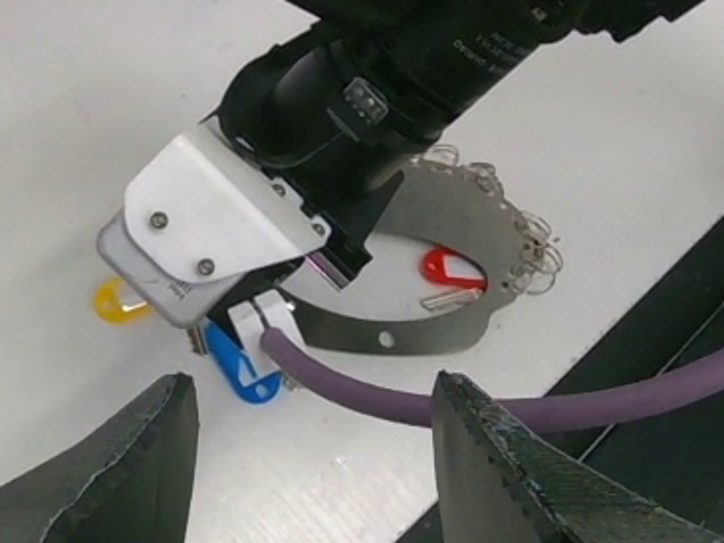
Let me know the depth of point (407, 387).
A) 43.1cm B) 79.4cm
A
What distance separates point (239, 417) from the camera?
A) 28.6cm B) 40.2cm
B
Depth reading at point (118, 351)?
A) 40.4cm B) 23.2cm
A
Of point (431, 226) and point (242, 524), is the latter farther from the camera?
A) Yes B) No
B
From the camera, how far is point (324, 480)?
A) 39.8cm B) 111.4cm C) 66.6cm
A
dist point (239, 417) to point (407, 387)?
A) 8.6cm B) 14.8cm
A
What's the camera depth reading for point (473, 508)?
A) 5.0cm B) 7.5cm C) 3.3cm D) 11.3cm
D
